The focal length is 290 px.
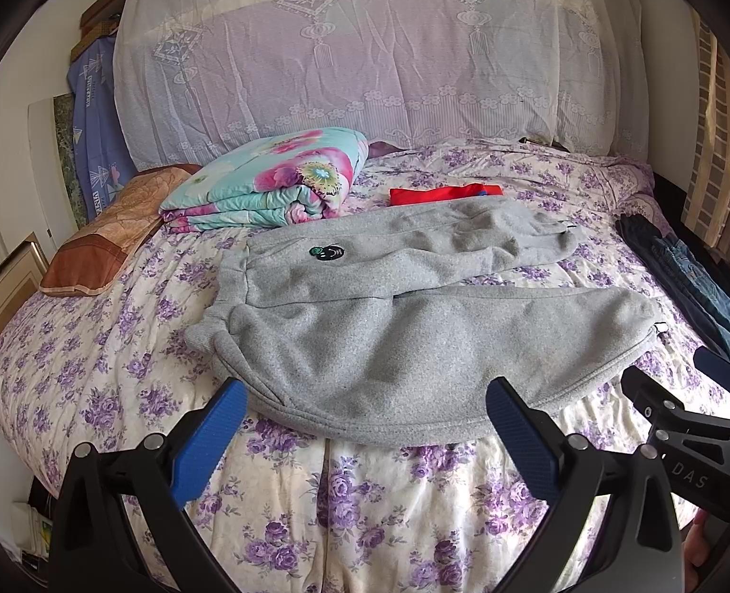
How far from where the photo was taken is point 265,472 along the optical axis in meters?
0.198

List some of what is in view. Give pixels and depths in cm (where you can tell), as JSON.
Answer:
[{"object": "red cloth", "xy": [444, 194]}, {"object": "folded floral quilt", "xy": [273, 187], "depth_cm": 51.3}, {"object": "orange pillow", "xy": [106, 234]}, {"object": "small dark logo", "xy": [326, 253], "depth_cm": 41.0}, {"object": "lace-covered headboard", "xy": [368, 68]}]

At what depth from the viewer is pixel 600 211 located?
598 millimetres

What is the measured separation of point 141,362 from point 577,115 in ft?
3.814

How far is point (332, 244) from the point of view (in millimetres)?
433

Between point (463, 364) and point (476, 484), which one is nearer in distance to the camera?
point (476, 484)

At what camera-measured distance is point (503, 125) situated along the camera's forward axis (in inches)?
26.29

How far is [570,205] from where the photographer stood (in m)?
0.582

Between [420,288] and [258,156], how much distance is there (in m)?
0.535

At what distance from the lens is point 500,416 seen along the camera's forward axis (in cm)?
9.5

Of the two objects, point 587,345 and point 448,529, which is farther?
point 587,345

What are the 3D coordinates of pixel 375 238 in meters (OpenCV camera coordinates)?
(0.017, -0.089, 0.450)

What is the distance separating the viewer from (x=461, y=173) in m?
0.705

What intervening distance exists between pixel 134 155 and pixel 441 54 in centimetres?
109.6

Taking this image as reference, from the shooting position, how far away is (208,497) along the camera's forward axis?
0.176 meters

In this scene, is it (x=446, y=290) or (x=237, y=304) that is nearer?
(x=237, y=304)

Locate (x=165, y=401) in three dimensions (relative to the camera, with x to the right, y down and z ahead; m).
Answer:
(-0.219, 0.114, 0.252)

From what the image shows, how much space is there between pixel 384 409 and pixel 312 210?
411 mm
